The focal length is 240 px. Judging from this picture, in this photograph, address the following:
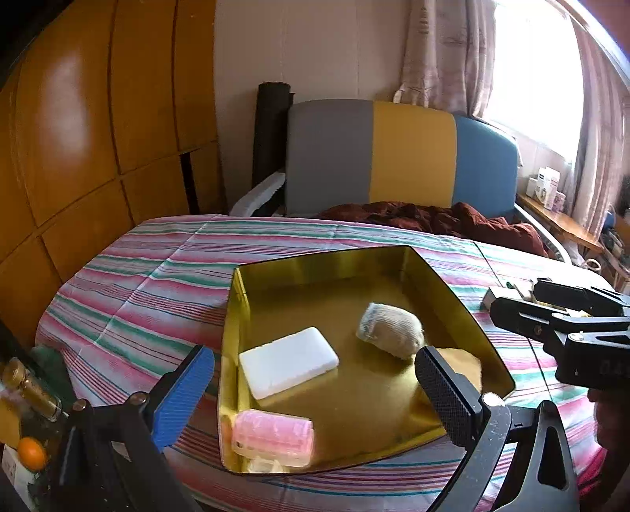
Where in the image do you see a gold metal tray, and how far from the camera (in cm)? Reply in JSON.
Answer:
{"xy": [236, 315], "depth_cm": 29.4}

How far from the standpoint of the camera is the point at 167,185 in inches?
34.91

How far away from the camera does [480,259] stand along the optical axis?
437 millimetres

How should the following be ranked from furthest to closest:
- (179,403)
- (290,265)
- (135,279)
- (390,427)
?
(135,279)
(290,265)
(390,427)
(179,403)

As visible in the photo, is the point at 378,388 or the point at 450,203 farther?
the point at 450,203

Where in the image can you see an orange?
[32,452]

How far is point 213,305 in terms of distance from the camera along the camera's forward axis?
345mm

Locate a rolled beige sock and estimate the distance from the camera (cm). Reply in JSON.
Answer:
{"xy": [390, 329], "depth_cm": 25.3}

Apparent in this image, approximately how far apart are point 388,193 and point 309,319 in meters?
0.83

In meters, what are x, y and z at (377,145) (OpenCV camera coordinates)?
(0.270, -0.549, 0.895)

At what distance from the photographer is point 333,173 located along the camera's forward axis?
38.64 inches

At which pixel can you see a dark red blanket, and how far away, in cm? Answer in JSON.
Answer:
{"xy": [433, 218], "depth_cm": 84.0}

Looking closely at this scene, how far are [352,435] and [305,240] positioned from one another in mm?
378

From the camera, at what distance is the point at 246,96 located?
104.8 cm

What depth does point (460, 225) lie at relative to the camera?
2.456ft

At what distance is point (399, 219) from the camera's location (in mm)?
721

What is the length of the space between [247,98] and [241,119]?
13.2 centimetres

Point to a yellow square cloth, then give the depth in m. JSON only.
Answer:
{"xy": [466, 360], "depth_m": 0.203}

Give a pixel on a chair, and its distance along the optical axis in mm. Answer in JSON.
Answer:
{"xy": [409, 153], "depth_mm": 877}

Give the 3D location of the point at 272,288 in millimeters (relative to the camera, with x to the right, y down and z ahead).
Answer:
(-62, 21, 366)

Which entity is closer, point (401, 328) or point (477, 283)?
point (401, 328)

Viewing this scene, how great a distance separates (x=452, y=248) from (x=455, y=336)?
274 millimetres

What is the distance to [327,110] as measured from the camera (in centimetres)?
88.6
